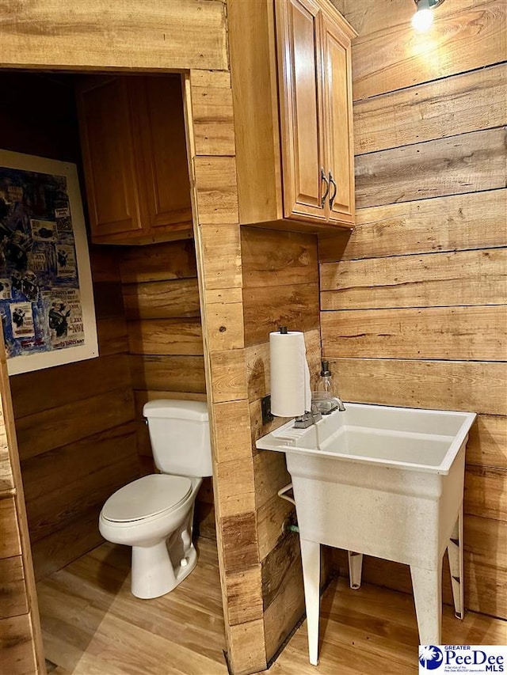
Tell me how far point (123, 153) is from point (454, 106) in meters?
1.45

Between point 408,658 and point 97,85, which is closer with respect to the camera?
point 408,658

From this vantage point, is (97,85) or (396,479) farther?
(97,85)

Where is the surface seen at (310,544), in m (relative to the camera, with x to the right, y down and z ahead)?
(0.21, 0.75, 1.68)

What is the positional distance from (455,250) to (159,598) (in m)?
2.02

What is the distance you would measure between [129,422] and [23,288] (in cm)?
102

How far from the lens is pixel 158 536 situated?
6.91ft

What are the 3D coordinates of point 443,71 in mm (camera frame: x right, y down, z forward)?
(714, -1001, 1749)

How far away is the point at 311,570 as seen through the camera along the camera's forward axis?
1688 millimetres

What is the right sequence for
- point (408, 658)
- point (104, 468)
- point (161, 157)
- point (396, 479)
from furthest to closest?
point (104, 468) → point (161, 157) → point (408, 658) → point (396, 479)

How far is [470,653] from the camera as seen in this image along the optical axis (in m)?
1.66

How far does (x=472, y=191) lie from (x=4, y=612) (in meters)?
2.22

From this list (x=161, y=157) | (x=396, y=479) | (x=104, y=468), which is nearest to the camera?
(x=396, y=479)

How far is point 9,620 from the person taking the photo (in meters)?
1.54

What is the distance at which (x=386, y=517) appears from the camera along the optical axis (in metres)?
1.49

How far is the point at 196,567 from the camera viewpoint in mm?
2408

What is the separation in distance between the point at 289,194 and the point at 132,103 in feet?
3.63

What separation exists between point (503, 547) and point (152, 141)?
7.50ft

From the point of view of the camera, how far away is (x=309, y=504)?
64.5 inches

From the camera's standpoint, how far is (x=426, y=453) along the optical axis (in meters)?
1.79

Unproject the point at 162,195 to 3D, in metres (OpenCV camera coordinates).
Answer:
(-0.43, -0.66, 2.16)

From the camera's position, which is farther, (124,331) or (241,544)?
(124,331)

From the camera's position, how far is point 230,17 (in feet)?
4.89
